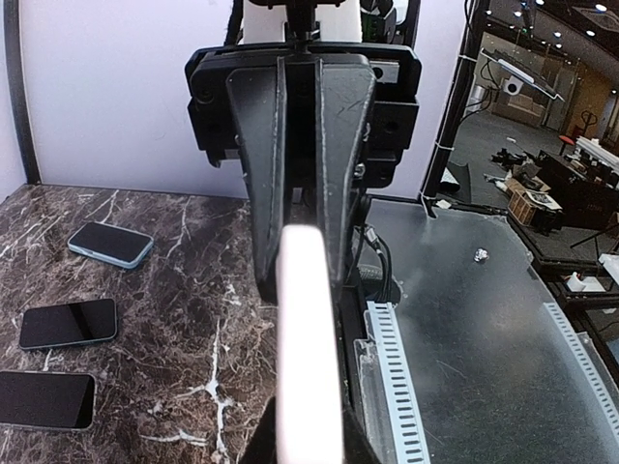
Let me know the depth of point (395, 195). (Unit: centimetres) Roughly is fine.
Estimated at 76 centimetres.
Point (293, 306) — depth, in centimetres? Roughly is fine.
Close to 7 centimetres.
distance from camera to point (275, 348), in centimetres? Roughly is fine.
Estimated at 39 centimetres.
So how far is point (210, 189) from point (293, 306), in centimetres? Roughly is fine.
Estimated: 71 centimetres.
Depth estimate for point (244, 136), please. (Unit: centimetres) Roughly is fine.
10 centimetres or so.
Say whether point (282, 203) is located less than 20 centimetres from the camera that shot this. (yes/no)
Yes.
